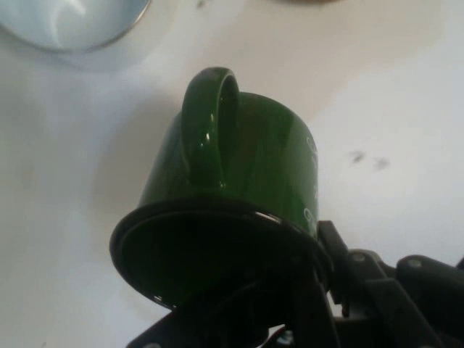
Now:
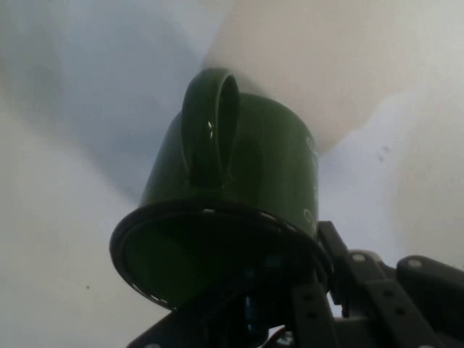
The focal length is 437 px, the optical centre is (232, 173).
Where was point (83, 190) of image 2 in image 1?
[67, 244]
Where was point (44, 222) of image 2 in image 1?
[25, 273]
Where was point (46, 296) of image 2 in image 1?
out of view
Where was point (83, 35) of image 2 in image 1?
[91, 125]
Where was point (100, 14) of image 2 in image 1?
[106, 112]
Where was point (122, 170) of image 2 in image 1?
[103, 227]
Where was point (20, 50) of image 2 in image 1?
[40, 132]
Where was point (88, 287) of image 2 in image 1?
[52, 338]
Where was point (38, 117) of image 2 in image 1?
[42, 183]
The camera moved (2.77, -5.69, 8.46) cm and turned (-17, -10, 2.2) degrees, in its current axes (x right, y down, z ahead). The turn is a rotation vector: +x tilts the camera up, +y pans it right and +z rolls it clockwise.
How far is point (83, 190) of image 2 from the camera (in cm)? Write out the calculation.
Match in image 1: (67, 244)
Lens distortion: small
Corrected for the turn = (67, 244) rotated by (17, 10, -2.2) degrees = (151, 117)
Shift in y = 117 - 190 = -73 px
Pixels from centre = 117 - 173 = -56 px
Depth = (focal length × move down - pixels from centre × move ahead) / shift = (437 × (-5.69) - (-56) × 8.46) / (-73) = (-2486.53 - (-473.76)) / (-73) = -2012.77 / (-73) = 27.6 cm
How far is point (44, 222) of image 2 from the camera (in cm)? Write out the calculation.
Match in image 1: (25, 273)
Lens distortion: small
Corrected for the turn = (25, 273) rotated by (17, 10, -2.2) degrees = (117, 145)
Shift in y = 145 - 222 = -77 px
Pixels from centre = 145 - 173 = -28 px
Depth = (focal length × move down - pixels from centre × move ahead) / shift = (437 × (-5.69) - (-28) × 8.46) / (-77) = (-2486.53 - (-236.88)) / (-77) = -2249.65 / (-77) = 29.2 cm
